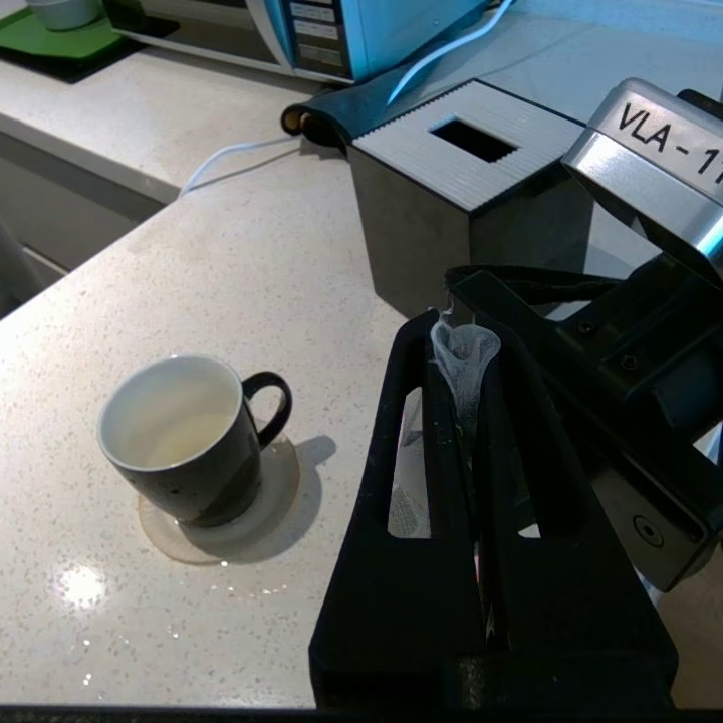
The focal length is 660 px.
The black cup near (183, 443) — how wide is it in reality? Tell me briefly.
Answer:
The black cup near (183, 443) measures 10.0 centimetres across.
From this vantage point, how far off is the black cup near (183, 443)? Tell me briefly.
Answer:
The black cup near (183, 443) appears at a camera distance of 41.3 centimetres.
